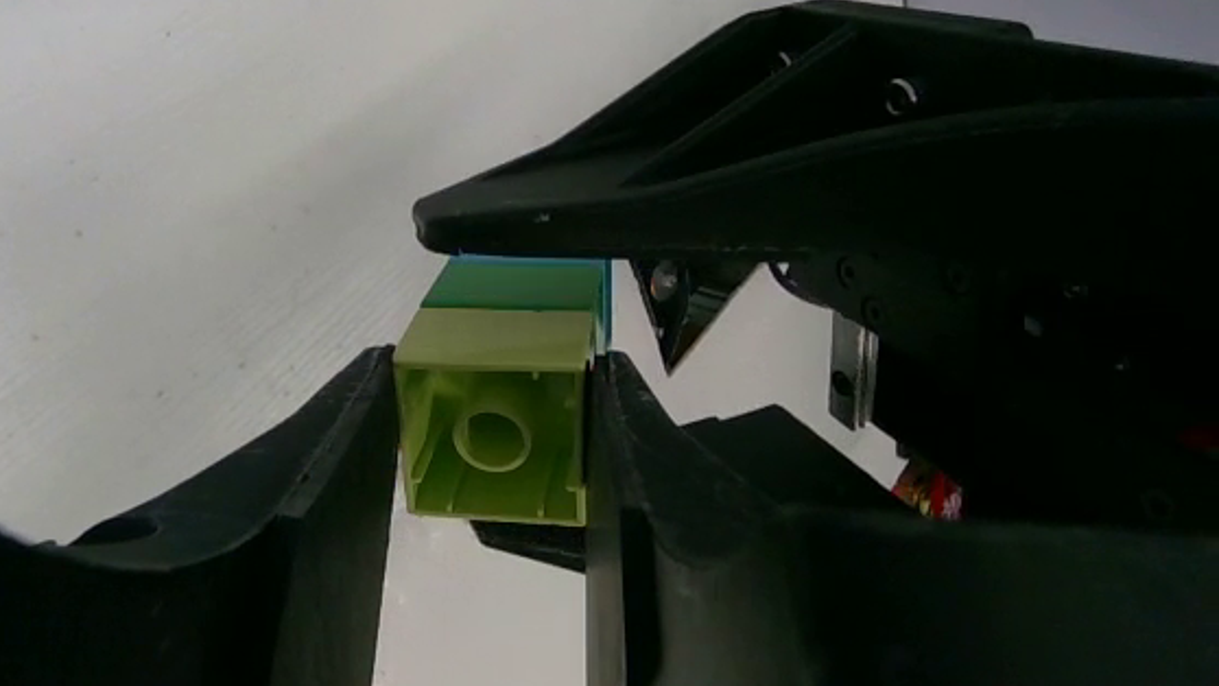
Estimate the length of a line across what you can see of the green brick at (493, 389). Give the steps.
Actual size ≈ 3.5 cm
Edge pixels: (485, 519), (498, 310)
Apparent size = √((498 − 485)² + (519 − 310)²) = 209 px
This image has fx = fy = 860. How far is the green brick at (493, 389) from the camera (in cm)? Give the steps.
Distance = focal length × actual size ÷ apparent size = 860 × 3.5 ÷ 209 = 14.4 cm
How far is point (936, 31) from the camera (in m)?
0.129
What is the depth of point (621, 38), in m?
0.485
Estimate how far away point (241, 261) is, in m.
0.350
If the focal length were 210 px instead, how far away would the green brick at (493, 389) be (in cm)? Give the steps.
Distance = focal length × actual size ÷ apparent size = 210 × 3.5 ÷ 209 = 3.5 cm
